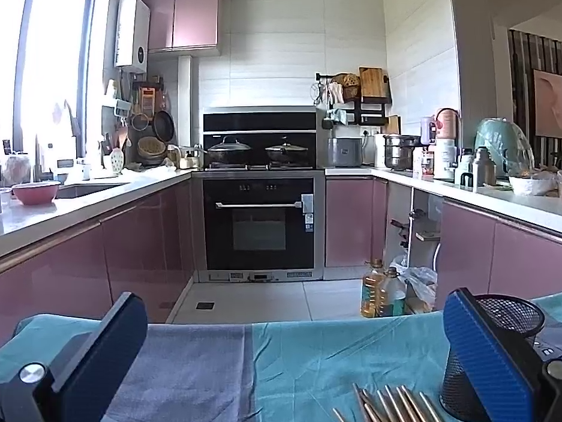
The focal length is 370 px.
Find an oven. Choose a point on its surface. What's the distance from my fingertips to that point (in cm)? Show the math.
Where the fingertips would meet: at (294, 286), depth ≈ 13.1 cm
Oven: at (260, 220), depth ≈ 246.5 cm
Ahead = object depth − fingertip depth = 246.5 − 13.1 = 233.4 cm
Right of the fingertips ≈ -23.5 cm
Down from the fingertips ≈ 16.5 cm
Total distance = √(ahead² + right² + down²) = √(233.4² + (-23.5)² + 16.5²) = 235.2 cm
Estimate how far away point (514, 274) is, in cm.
93.8
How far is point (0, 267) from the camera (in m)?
0.529
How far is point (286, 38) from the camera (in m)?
2.869
